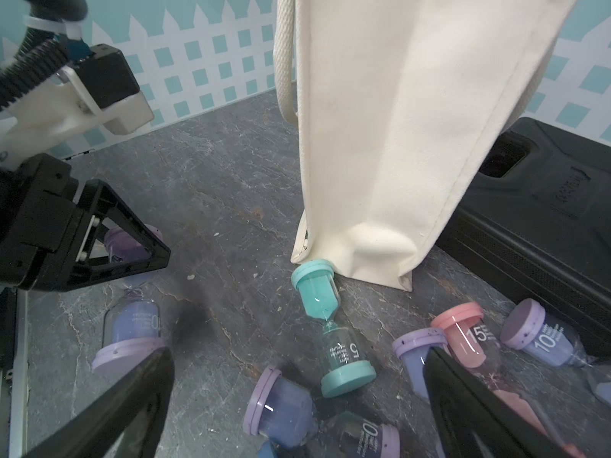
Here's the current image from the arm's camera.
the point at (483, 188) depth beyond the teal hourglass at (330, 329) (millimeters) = 50
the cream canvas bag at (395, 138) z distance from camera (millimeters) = 183
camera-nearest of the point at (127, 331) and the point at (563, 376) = point at (127, 331)
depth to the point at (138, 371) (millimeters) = 80
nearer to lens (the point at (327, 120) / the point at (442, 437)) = point at (442, 437)
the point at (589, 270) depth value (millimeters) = 213
